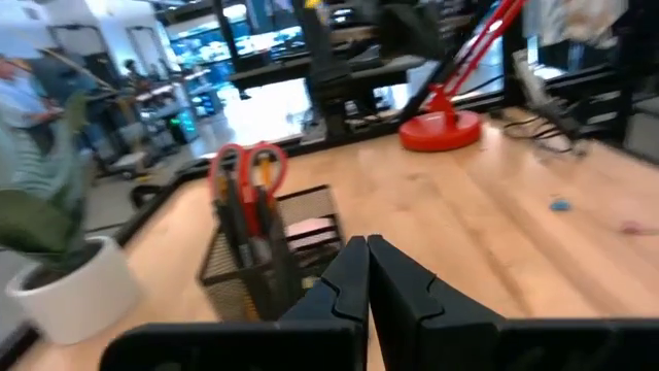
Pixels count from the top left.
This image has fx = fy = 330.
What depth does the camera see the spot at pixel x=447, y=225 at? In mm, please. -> 375 mm
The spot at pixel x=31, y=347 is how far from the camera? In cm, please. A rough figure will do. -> 36 cm
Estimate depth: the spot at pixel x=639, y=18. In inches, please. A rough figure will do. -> 24 in
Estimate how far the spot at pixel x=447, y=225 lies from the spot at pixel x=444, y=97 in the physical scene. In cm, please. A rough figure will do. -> 27 cm
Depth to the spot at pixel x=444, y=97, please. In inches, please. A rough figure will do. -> 22 in
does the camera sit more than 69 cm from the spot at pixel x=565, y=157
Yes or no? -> no
